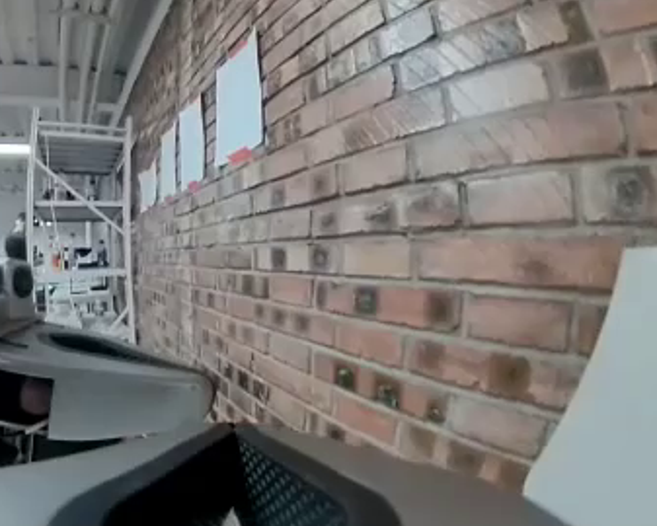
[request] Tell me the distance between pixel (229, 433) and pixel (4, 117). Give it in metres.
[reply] about 4.147 m
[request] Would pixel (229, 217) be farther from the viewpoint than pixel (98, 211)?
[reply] nope
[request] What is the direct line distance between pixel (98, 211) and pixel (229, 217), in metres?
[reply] about 1.197 m
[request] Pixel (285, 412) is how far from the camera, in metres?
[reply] about 0.548 m
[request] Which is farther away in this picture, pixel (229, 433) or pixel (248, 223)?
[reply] pixel (248, 223)
